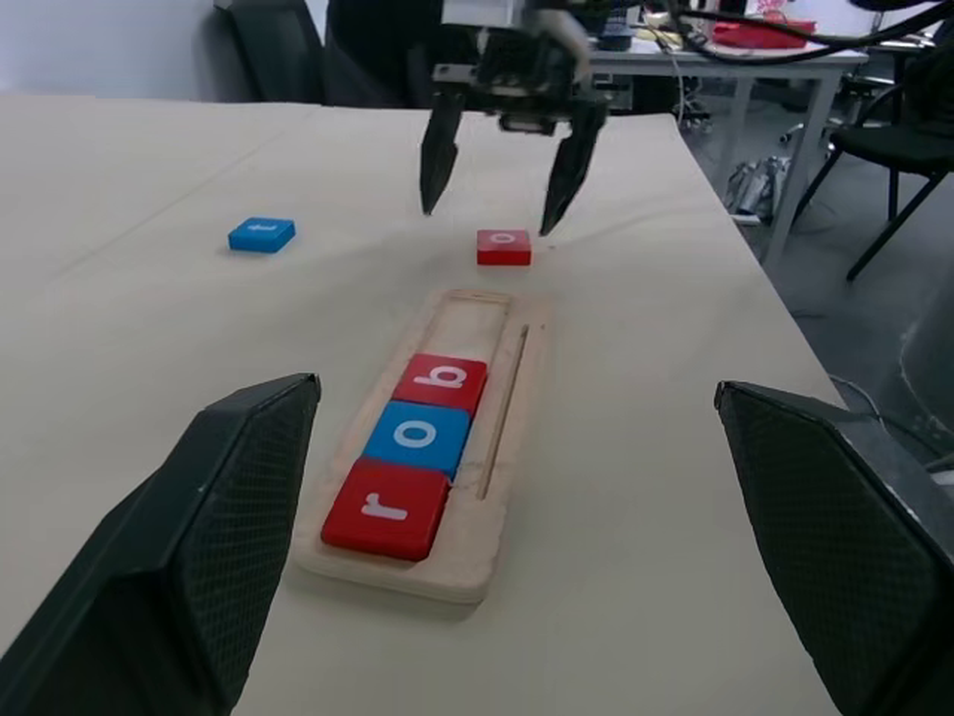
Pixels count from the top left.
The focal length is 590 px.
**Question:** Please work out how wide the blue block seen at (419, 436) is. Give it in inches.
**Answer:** Somewhere near 1.2 in.

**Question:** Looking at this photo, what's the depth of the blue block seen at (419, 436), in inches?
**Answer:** 8.1 in.

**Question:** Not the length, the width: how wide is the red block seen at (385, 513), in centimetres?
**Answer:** Best guess: 3.2 cm.

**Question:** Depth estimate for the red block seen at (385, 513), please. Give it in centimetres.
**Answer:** 17.5 cm.

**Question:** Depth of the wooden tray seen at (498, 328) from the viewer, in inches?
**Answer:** About 11.2 in.

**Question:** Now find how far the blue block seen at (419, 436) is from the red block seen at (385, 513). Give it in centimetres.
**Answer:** approx 3.7 cm

